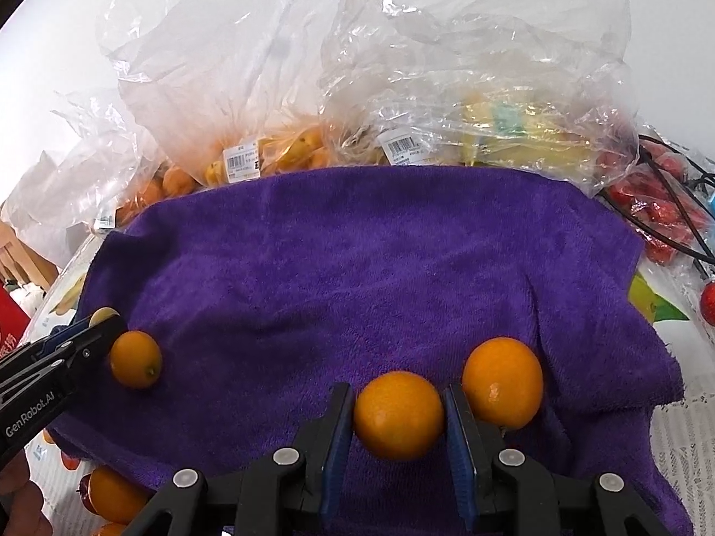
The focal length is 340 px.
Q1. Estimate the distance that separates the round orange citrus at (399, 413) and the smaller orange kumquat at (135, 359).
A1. ~0.149 m

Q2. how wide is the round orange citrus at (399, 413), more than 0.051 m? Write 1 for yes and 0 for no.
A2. 0

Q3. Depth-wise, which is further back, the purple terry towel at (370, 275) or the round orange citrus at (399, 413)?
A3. That would be the purple terry towel.

